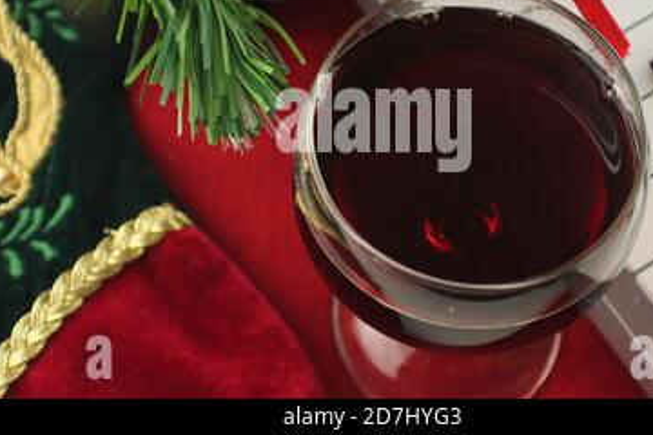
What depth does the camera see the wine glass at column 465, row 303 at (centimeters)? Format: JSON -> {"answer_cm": 38.5}
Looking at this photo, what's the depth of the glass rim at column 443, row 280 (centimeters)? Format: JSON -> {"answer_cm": 38.6}
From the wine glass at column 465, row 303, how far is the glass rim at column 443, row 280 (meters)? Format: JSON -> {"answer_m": 0.007}
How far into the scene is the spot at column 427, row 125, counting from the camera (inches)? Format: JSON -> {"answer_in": 16.6}
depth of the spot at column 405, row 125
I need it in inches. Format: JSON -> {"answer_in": 16.6}
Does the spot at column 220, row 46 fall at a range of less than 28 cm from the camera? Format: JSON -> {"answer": false}
